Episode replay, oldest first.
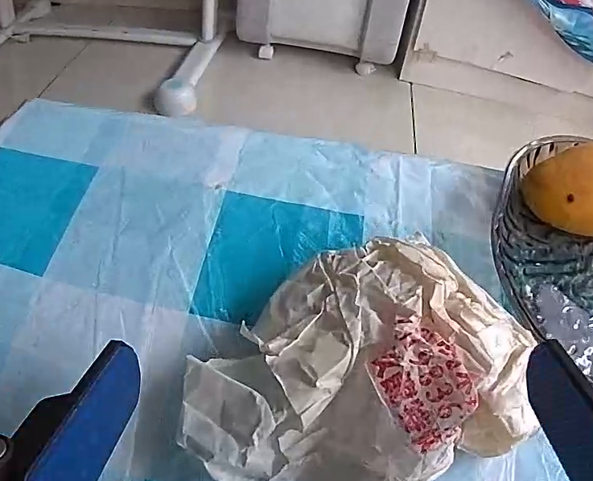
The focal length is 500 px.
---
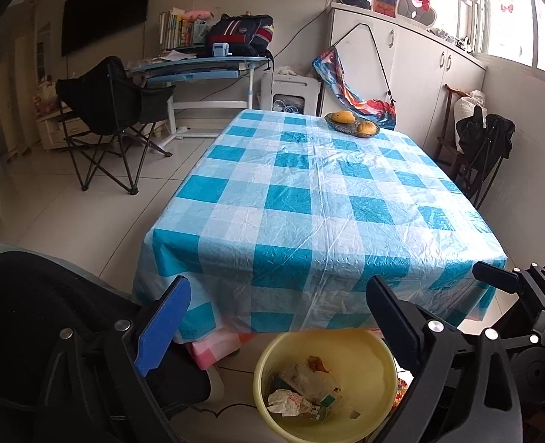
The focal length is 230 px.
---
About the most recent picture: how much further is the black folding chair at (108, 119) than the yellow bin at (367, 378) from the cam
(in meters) Roughly 0.409 m.
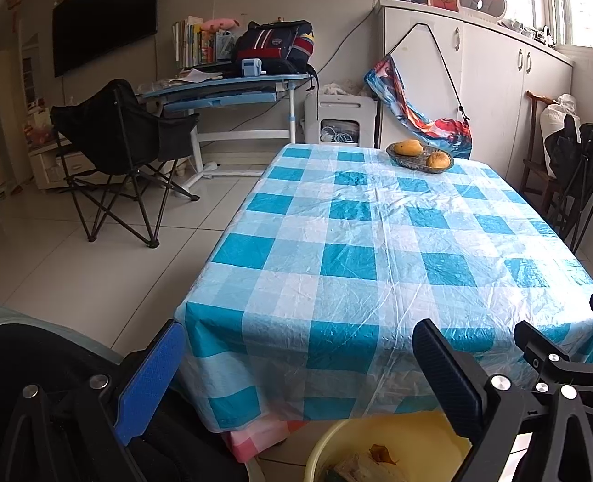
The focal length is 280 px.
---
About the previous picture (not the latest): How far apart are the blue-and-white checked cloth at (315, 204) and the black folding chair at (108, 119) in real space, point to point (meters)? Roughly 0.995 m.
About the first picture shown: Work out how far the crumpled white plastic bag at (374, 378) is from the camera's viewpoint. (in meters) Roughly 0.115 m.
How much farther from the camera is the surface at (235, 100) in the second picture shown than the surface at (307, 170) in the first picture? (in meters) 1.230 m.
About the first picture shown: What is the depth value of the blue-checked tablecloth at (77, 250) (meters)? Roughly 0.165 m.
